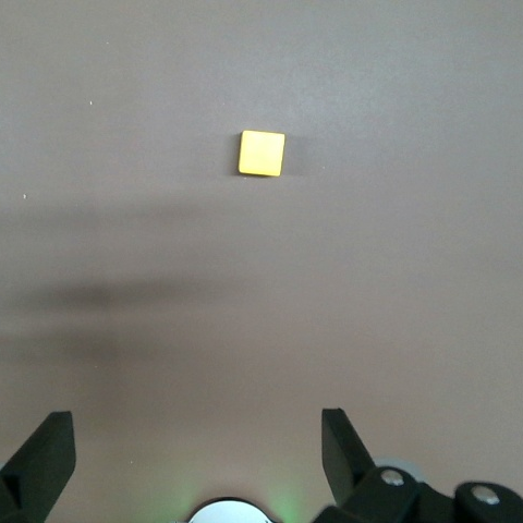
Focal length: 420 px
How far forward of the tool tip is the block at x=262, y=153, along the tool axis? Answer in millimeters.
Close to 376 mm.
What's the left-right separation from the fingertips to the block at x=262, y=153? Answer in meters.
That's 0.059 m right.
